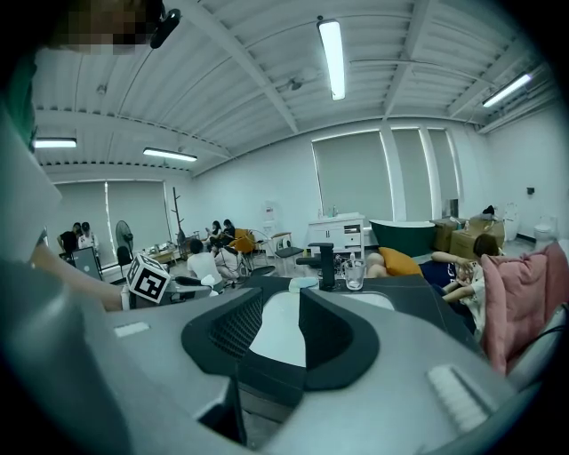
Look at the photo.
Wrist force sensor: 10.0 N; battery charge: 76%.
**Now find how far the point near (283, 336) is from pixel (185, 198).**
Best guess: 4.76 meters.

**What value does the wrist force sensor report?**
The wrist force sensor reports 10.0 N.

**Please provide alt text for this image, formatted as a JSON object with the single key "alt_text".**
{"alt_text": "Fisheye view past a black gripper into a bright white room with people, furniture and covered windows"}

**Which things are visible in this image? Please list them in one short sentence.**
Visible are a black gripper, a black-and-white patterned marker cube, a standing fan, a coat stand, a white cabinet, a dark green tub, a pink cushioned item, ceiling lights and several people.

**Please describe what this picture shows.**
The picture is a wide-angle view over a dark gripper in a large white room, where several people are seated or standing among furniture beneath ceiling strip lights.

